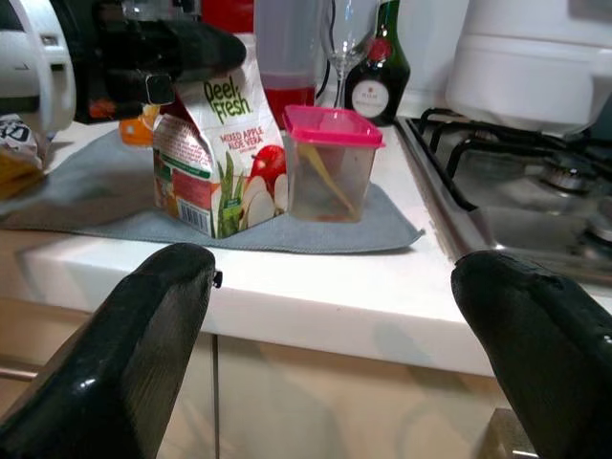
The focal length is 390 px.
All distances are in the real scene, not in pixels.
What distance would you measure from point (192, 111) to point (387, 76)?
0.43 m

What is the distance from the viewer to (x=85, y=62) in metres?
0.17

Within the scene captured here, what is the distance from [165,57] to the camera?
0.19 metres

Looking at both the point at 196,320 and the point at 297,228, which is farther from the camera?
the point at 297,228

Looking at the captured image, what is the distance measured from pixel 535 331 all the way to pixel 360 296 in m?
0.14

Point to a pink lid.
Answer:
(332, 126)

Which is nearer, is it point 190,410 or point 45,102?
point 45,102

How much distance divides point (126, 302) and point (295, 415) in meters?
0.24

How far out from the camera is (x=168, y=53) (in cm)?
19.2

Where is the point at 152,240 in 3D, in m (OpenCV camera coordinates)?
(-0.093, 0.009, 0.236)

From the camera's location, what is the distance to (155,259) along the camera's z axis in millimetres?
84

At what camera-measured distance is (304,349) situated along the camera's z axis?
0.777 ft

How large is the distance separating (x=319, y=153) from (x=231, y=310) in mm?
115

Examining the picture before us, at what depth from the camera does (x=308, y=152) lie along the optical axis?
254 millimetres

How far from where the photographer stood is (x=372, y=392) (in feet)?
0.81

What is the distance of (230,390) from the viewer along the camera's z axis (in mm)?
270

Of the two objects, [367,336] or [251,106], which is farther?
[251,106]

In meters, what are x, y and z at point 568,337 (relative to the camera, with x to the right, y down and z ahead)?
(0.045, 0.019, 0.065)
